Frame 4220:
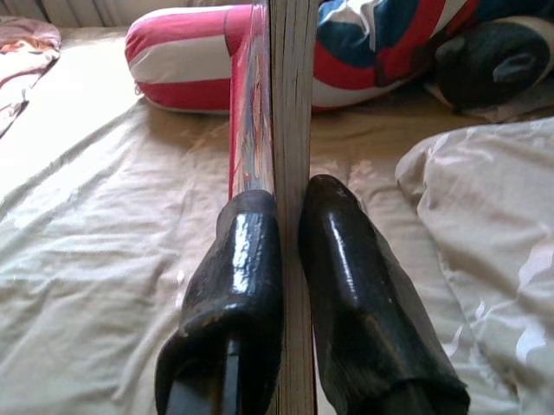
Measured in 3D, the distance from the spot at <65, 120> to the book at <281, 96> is 80.1 cm.
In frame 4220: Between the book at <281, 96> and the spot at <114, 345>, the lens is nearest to the book at <281, 96>.
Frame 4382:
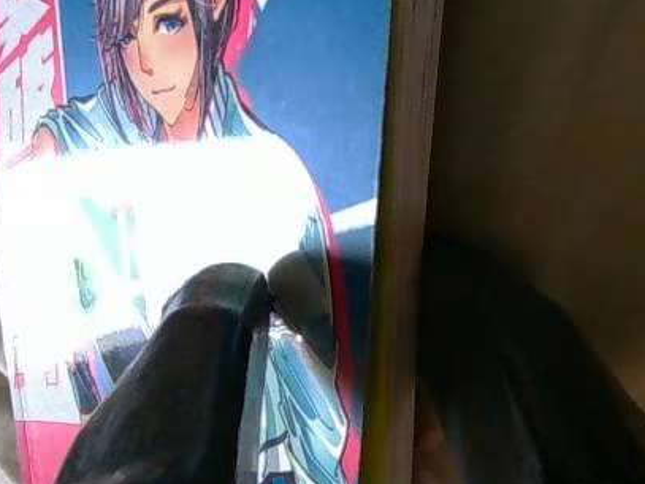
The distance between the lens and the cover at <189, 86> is 11.3 cm.
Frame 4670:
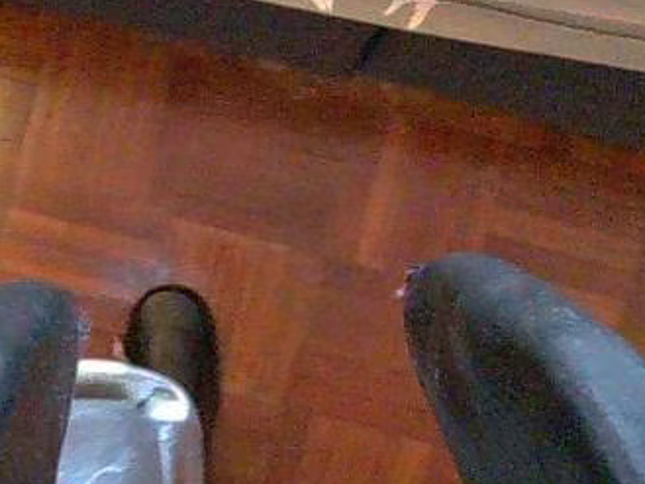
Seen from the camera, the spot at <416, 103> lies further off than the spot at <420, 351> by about 56.5 cm.
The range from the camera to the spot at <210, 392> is 63.7 cm.
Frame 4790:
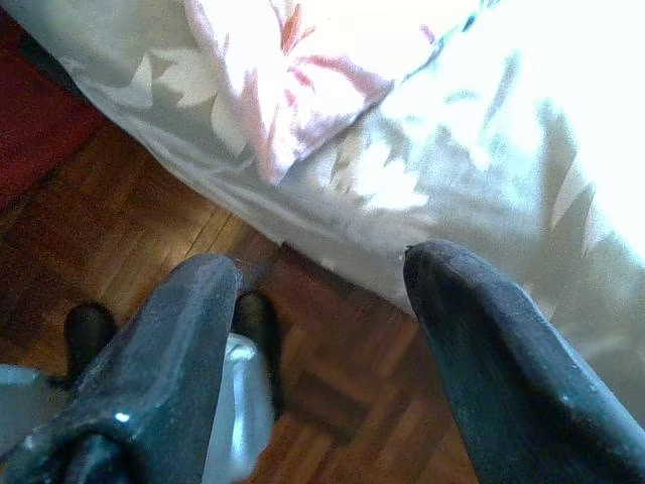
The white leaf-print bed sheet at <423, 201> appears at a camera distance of 23.2 cm.
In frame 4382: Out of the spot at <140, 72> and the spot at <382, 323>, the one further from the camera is the spot at <140, 72>.
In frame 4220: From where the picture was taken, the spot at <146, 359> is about 34.7 cm away.
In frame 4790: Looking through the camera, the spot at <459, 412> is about 7.9 cm away.
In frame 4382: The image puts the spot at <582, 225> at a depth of 8.4 cm.
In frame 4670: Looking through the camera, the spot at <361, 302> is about 66.8 cm away.
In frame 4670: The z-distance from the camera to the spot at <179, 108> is 64.3 cm.
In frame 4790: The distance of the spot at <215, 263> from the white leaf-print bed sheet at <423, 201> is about 17.0 cm.
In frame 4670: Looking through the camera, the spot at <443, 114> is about 67.0 cm away.
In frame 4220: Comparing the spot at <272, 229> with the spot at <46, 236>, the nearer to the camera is the spot at <272, 229>.
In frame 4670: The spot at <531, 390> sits 7.3 cm from the camera.
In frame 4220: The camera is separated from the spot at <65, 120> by 72.7 cm.
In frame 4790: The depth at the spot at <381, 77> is 20.4 cm.
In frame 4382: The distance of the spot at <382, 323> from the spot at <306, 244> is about 1.7 cm.
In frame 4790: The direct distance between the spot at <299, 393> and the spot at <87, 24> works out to 58.7 cm.
